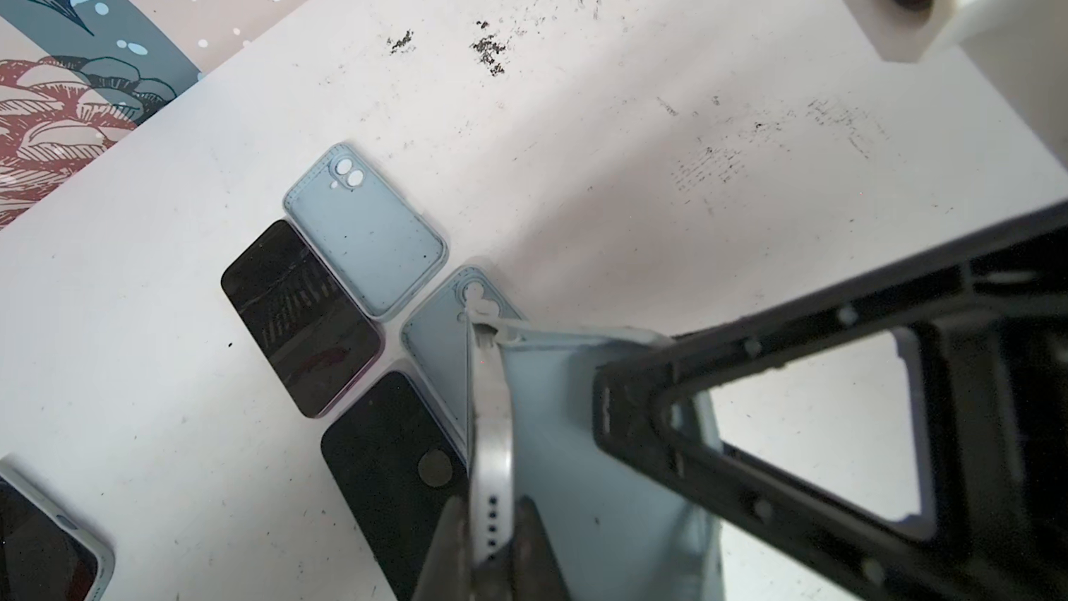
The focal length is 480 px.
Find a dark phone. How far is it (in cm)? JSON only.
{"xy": [318, 340], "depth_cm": 34.1}
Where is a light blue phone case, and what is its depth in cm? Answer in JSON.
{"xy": [384, 252], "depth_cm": 36.3}
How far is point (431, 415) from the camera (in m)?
0.30
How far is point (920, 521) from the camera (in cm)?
8.8
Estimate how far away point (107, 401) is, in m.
0.38
